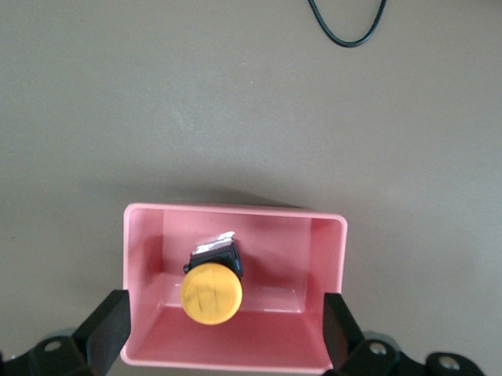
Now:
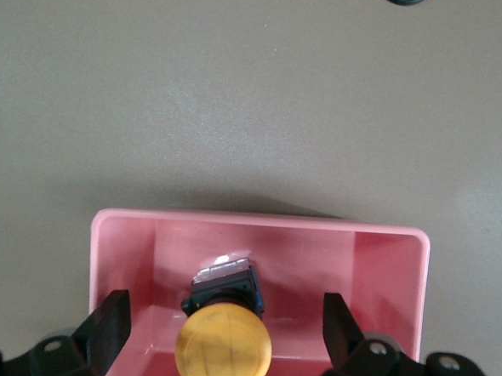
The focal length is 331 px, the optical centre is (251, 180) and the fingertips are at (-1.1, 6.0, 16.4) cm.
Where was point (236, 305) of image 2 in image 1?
[219, 265]
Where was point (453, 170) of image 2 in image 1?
[386, 170]
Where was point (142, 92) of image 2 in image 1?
[151, 115]
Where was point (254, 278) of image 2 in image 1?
[236, 251]
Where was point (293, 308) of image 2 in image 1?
[264, 274]
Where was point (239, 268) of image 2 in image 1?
[225, 244]
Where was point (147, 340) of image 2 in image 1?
[158, 298]
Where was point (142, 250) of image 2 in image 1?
[155, 231]
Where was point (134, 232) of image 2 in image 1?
[149, 218]
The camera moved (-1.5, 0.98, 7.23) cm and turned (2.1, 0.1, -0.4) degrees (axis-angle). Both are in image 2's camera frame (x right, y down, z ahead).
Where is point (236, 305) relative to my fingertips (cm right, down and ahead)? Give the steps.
Match in image 1: (219, 265)
Lens distortion: small
Corrected for the turn = (219, 265) rotated by (-2.1, -0.1, 0.4) degrees = (217, 278)
Parallax in y = 278 - 305 = -27 px
Pixels from centre = 278 - 180 = 98 px
Depth = (focal length × move down - pixels from centre × move ahead) / parallax = (331 × 0.98 - 98 × 7.23) / (-27) = (324.38 - 708.54) / (-27) = -384.16 / (-27) = 14.2 cm
Right of the camera = (x - centre x) × depth / focal length = (236 - 251) × 14.2 / 331 = -0.6 cm
Down from the camera = (y - centre y) × depth / focal length = (305 - 180) × 14.2 / 331 = 5.4 cm
Offset = (right, down, depth) - fingertips = (-0.6, 5.4, 14.2) - (-1.1, 6.0, 16.4) = (0.5, -0.6, -2.2) cm
Is that point where the fingertips would close? yes
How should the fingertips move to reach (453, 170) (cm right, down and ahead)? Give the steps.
Match in image 1: (386, 170)
Lens distortion: small
Corrected for the turn = (386, 170) rotated by (-2.1, -0.1, 0.4) degrees = (385, 183)
Parallax in x = 385 - 453 = -68 px
Pixels from centre = 385 - 251 = 134 px
Depth = (focal length × move right - pixels from centre × move ahead) / parallax = (331 × (-1.5) - 134 × 7.23) / (-68) = (-496.5 - 968.82) / (-68) = -1465.32 / (-68) = 21.5 cm
Right of the camera ≈ 13.3 cm
Down from the camera ≈ -0.7 cm
Offset = (right, down, depth) - fingertips = (13.3, -0.7, 21.5) - (-1.1, 6.0, 16.4) = (14.4, -6.7, 5.1) cm
Is that point where the fingertips would close? no
